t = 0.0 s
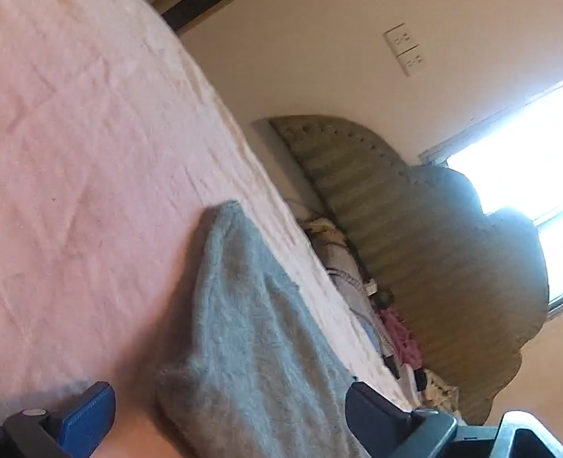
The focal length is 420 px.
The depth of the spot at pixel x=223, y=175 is 0.421 m.
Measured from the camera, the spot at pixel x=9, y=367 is 0.100 m away.
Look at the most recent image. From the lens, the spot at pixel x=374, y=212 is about 1.480 m away.
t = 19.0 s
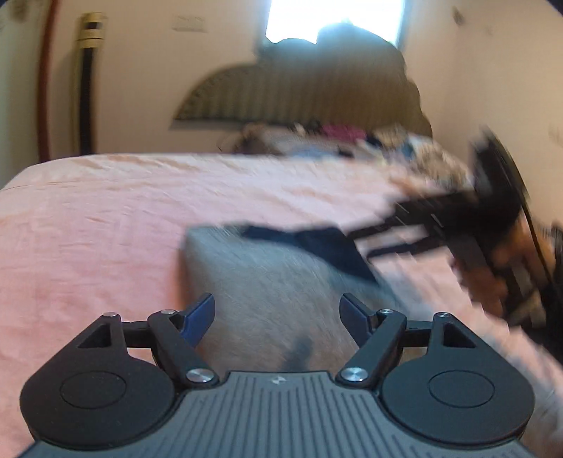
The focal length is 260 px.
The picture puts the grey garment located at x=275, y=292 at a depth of 0.209 m.
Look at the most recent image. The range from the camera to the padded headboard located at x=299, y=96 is 1.327 m.
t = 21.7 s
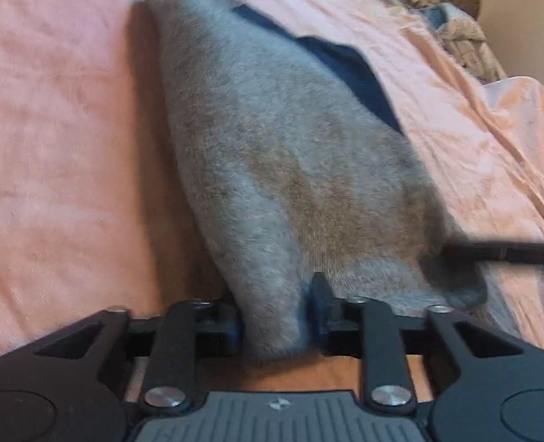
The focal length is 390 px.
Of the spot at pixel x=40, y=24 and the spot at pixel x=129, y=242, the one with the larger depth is the spot at pixel x=40, y=24.
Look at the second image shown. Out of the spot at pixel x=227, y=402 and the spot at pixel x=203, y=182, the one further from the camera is the spot at pixel x=203, y=182.
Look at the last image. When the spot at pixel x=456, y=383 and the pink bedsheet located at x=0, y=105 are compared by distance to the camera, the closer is the spot at pixel x=456, y=383.
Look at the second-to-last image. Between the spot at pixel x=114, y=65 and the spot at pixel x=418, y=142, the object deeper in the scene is the spot at pixel x=418, y=142.
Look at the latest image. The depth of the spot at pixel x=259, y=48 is 0.202 m.
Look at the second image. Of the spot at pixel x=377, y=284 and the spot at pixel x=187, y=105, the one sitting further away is the spot at pixel x=187, y=105.
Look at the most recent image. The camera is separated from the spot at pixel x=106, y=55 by 0.193 m.
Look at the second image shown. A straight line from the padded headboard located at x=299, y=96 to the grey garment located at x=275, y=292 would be 1.396 m long.
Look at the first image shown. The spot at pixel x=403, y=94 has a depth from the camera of 1.348 m.
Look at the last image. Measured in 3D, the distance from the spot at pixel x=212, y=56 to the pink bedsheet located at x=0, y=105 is 0.106 m.
